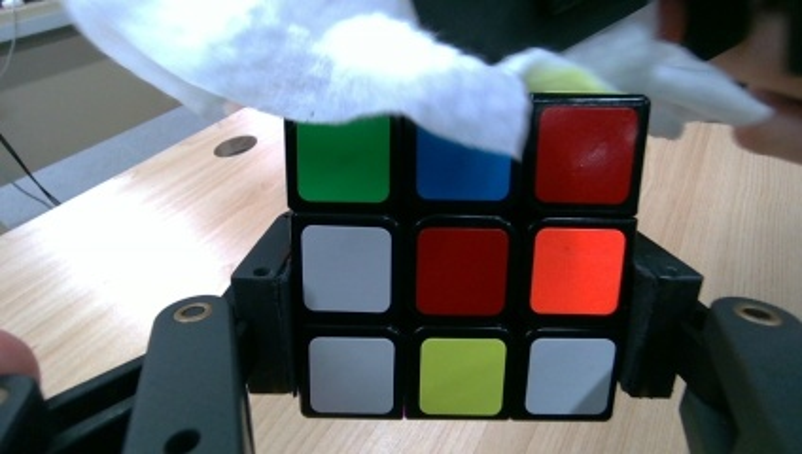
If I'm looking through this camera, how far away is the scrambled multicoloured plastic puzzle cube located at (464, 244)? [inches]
3.0
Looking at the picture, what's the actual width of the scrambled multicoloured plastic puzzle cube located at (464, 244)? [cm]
6.3
